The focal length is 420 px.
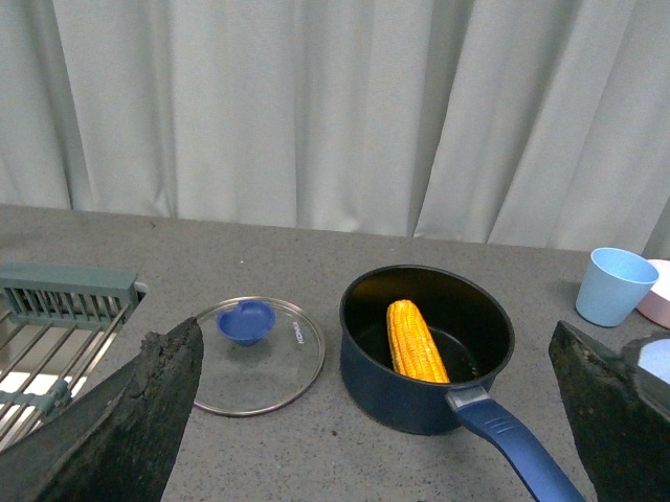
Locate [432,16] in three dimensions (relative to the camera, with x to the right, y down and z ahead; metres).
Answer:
(0.128, -0.314, 0.540)

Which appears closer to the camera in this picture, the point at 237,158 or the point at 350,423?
the point at 350,423

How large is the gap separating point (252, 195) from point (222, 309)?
0.230 m

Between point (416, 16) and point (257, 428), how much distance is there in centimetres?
51.7

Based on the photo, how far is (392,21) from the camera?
1.741ft

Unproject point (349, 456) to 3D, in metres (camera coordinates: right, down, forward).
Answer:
(0.013, 0.182, 0.380)

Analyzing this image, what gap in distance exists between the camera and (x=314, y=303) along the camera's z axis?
0.558 m

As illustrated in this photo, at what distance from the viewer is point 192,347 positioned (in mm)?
90

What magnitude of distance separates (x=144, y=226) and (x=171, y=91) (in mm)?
225

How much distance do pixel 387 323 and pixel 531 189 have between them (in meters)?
0.357

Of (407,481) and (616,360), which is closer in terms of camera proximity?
(616,360)

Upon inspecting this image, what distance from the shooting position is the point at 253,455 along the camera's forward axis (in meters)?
0.374

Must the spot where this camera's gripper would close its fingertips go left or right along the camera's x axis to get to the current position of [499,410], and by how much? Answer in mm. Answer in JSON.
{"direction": "right", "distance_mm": 117}

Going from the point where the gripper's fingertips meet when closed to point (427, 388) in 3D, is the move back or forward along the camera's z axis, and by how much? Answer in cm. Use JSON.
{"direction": "forward", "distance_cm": 24.8}

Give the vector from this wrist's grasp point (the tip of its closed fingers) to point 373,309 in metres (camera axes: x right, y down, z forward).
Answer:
(0.036, 0.043, 0.395)

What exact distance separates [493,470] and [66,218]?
73.4cm

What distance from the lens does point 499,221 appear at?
0.691m

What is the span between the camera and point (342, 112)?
0.614m

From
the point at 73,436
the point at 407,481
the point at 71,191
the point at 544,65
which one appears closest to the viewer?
the point at 73,436

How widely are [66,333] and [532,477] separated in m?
0.585

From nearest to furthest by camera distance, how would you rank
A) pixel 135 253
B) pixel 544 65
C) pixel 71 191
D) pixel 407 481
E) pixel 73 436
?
pixel 73 436
pixel 407 481
pixel 544 65
pixel 135 253
pixel 71 191

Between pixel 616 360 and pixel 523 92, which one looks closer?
pixel 616 360

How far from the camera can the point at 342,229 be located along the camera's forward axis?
2.386 feet

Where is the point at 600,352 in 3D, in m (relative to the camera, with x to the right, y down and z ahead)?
(0.054, 0.019, 0.084)

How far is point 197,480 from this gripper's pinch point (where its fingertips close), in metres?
0.329

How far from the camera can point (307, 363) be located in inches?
18.37

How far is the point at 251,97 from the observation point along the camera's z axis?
0.597 m
